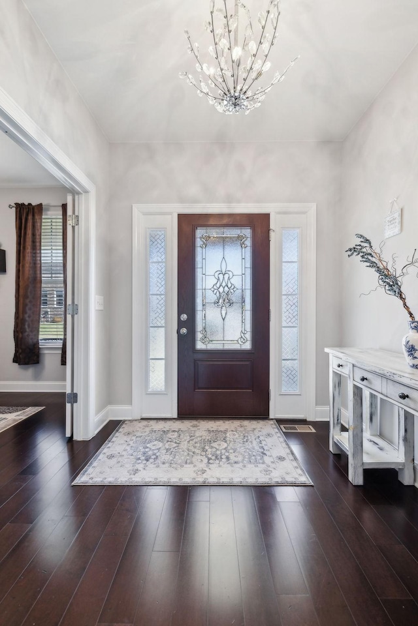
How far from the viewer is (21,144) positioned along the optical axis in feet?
7.07

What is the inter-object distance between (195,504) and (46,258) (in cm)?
390

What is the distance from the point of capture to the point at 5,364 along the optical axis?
15.3 ft

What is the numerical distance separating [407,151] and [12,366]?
495 centimetres

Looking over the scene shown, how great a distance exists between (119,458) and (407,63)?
3408 mm

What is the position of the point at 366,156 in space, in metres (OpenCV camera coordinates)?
(1.34, -1.33, 2.94)

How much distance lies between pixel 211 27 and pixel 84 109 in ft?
5.37

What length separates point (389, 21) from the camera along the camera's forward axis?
81.0 inches

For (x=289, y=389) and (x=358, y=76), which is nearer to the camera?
(x=358, y=76)

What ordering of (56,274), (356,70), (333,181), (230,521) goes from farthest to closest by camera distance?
1. (56,274)
2. (333,181)
3. (356,70)
4. (230,521)

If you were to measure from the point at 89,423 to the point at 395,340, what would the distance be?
2.53 meters

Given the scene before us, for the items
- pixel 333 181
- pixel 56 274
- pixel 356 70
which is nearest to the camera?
pixel 356 70

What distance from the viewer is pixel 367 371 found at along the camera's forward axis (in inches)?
80.7

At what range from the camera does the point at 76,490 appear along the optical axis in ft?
6.92

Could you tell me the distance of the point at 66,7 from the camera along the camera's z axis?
1968mm

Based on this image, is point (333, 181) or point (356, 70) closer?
point (356, 70)

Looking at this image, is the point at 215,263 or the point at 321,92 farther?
the point at 215,263

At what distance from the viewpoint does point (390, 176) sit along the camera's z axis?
101 inches

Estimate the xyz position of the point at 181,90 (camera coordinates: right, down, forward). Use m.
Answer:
(-0.21, -1.72, 2.67)

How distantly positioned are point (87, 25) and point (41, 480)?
2.85m

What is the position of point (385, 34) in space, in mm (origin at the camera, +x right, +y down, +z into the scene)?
(1093, -1734, 2154)

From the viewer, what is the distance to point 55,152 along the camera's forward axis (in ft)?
7.69

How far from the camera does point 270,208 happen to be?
345 cm
